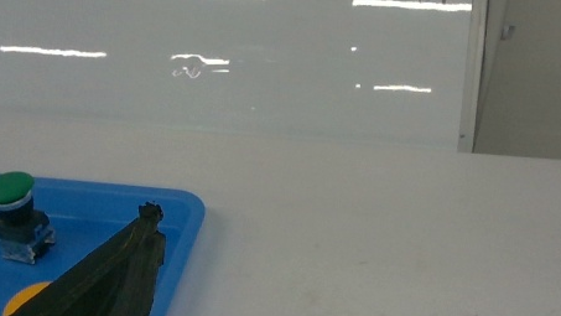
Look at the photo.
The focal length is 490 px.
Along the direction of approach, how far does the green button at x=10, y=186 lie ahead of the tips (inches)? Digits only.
9.5
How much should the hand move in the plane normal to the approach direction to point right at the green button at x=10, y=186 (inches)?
10.6 to the left, then 7.2 down
